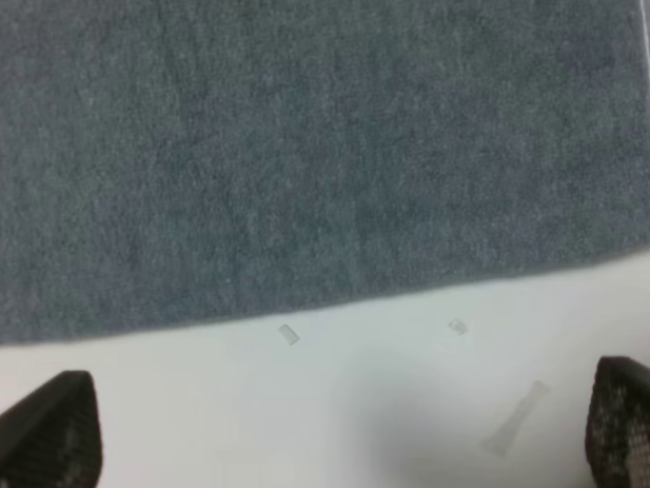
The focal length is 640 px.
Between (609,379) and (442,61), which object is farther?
(442,61)

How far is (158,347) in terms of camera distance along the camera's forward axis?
0.906ft

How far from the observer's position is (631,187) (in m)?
0.249

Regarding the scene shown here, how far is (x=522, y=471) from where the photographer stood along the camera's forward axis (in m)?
0.299

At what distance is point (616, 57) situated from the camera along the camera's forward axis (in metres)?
0.241

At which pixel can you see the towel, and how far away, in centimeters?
(300, 151), 25.0 centimeters

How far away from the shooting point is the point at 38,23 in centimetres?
24.1

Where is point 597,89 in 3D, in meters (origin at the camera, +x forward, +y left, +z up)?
(0.244, -0.102, 0.058)

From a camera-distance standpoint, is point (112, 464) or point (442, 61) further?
point (112, 464)

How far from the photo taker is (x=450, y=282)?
27.3 cm

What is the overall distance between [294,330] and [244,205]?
6.0 centimetres

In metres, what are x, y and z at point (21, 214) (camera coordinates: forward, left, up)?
(0.257, 0.121, 0.012)

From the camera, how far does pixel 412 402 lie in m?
0.290

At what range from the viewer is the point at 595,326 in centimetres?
28.0

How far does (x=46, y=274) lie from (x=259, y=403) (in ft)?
0.345

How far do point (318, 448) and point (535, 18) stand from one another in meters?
0.202

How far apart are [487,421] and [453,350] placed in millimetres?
38

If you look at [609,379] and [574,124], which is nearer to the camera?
[609,379]
